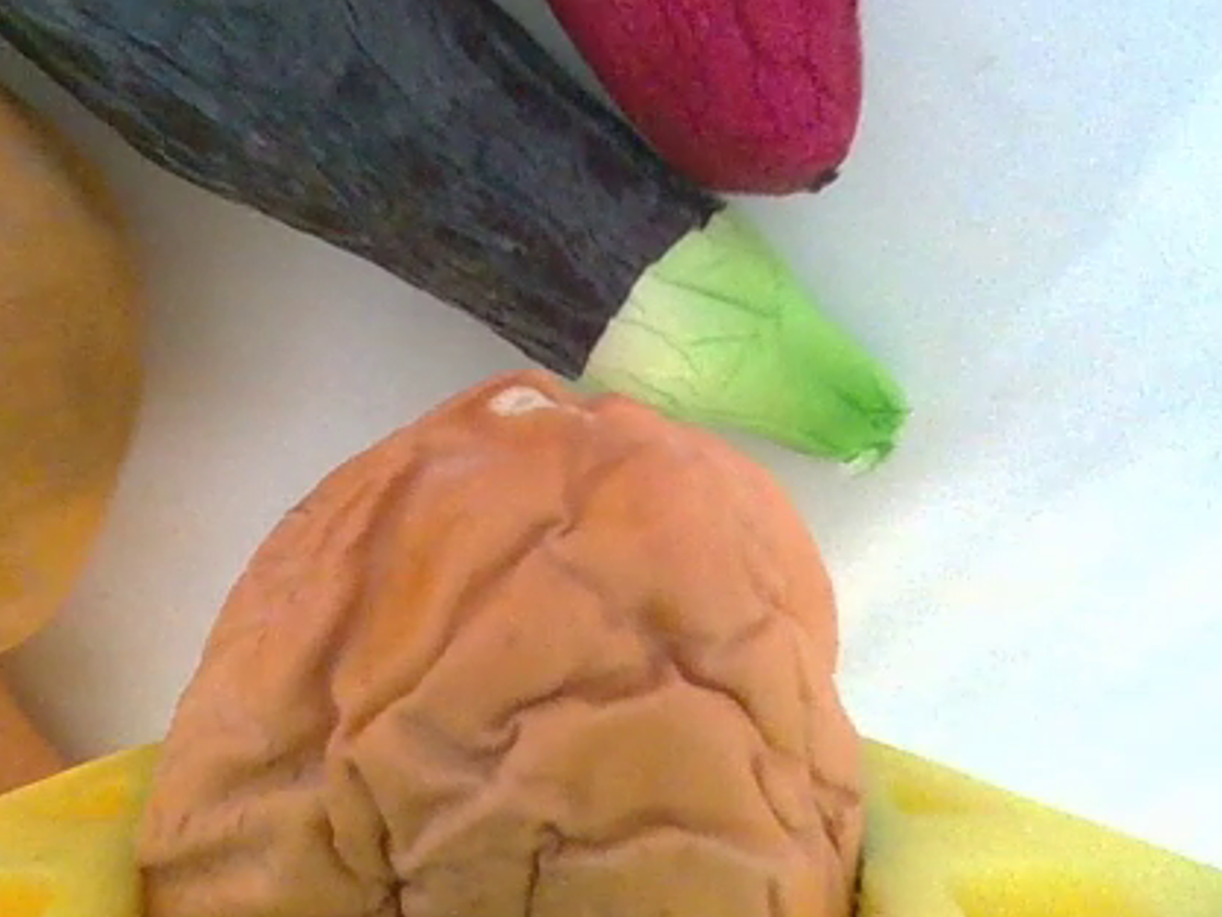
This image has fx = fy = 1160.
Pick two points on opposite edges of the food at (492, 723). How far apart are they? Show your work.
Actual span ≈ 4.2 cm
Opposite edges: (174, 723), (848, 723)
Span in pixels = 848 - 174 = 674 px
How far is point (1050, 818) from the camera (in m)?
0.08
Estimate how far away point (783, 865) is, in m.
0.07
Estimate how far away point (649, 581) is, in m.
0.07
